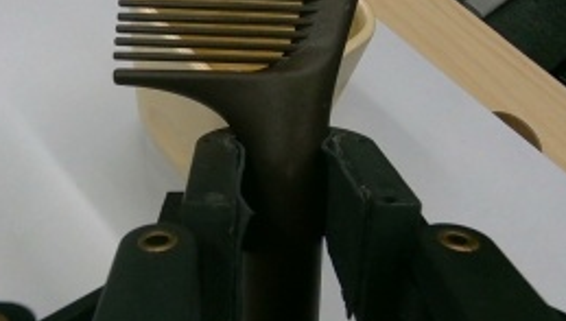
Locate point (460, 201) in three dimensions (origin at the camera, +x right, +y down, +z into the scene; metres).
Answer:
(0.104, 0.024, 0.293)

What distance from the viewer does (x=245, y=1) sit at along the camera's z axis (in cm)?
9.7

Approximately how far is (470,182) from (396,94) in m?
0.072

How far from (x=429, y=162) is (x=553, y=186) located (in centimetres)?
8.1

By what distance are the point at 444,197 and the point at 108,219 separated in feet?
0.634

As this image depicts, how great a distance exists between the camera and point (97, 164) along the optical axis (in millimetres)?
255

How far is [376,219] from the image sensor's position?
0.075m

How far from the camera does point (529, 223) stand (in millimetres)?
296

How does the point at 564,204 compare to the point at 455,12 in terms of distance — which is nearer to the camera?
the point at 564,204

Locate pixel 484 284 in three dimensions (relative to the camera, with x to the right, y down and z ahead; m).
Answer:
(0.025, 0.016, 0.063)

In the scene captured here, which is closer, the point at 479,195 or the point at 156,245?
the point at 156,245

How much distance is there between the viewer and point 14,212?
0.767 feet

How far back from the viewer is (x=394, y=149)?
30.0cm

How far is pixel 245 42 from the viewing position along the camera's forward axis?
0.098 m

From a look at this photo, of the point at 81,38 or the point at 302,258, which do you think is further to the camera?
the point at 81,38

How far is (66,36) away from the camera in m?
0.288

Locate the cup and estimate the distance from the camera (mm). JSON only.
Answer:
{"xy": [171, 125], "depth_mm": 224}
